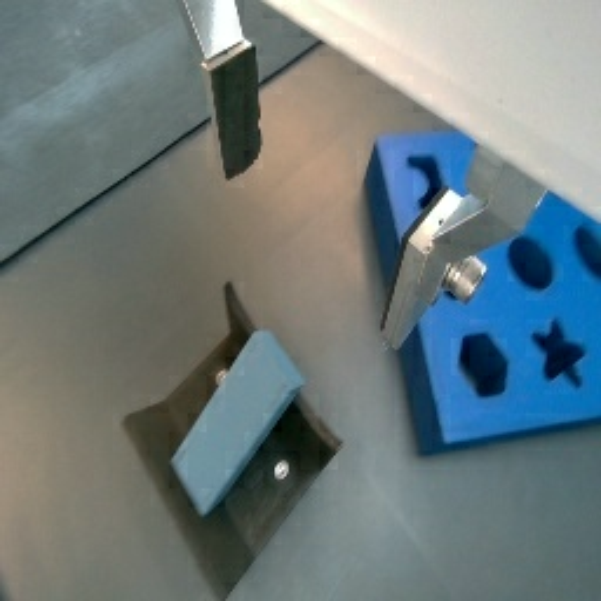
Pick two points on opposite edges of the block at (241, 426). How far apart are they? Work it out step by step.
Actual size ≈ 4.4 cm
Endpoints: (208, 404), (261, 440)
Apparent size = √((261 - 208)² + (440 - 404)²) = 64 px
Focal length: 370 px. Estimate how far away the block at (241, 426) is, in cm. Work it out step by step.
Distance = focal length × actual size / apparent size = 370 × 4.4 / 64 = 25.4 cm
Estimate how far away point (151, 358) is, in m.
0.325
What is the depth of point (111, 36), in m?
0.358
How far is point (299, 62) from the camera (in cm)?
47.1
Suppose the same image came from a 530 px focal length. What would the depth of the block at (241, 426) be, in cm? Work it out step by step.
Distance = focal length × actual size / apparent size = 530 × 4.4 / 64 = 36.4 cm
